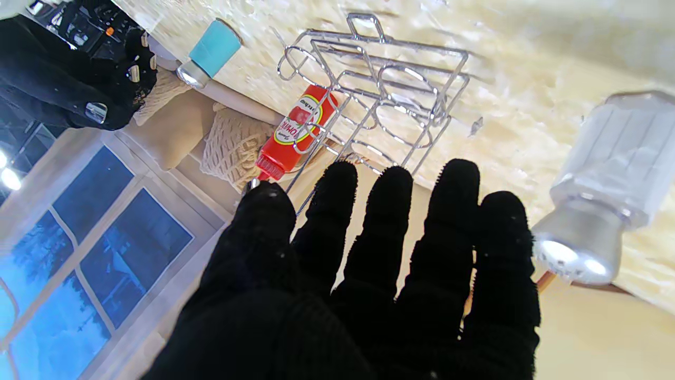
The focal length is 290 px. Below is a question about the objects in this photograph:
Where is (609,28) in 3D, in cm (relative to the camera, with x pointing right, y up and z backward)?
(11.9, 7.2, -12.2)

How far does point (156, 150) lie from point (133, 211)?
0.525 ft

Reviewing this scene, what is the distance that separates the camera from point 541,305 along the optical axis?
0.381m

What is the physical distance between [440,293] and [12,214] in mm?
1133

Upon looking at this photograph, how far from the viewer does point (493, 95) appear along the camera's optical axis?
0.653ft

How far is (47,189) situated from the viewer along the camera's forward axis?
0.767 meters

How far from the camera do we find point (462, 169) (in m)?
0.120

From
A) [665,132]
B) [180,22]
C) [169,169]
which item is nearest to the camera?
[665,132]

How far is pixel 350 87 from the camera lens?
31.6 cm

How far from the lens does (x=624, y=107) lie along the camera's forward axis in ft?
0.445

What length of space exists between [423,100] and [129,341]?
1.959ft

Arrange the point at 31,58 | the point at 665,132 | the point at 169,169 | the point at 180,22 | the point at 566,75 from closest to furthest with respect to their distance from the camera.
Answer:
1. the point at 665,132
2. the point at 566,75
3. the point at 31,58
4. the point at 180,22
5. the point at 169,169

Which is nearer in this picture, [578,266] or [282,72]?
[578,266]

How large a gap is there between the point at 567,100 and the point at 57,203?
3.331 feet

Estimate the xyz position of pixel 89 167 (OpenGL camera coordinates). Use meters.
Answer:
(-0.645, 0.072, -0.749)

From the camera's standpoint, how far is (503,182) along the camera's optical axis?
0.294 meters

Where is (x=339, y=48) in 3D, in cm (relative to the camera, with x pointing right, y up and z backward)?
(0.5, 13.0, -25.7)

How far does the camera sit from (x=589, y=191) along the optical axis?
0.129 metres

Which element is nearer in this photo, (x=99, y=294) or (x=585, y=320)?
(x=585, y=320)

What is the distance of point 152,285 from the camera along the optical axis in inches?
20.78

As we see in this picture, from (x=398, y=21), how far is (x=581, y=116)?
12.6 cm

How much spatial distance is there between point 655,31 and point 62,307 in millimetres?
868
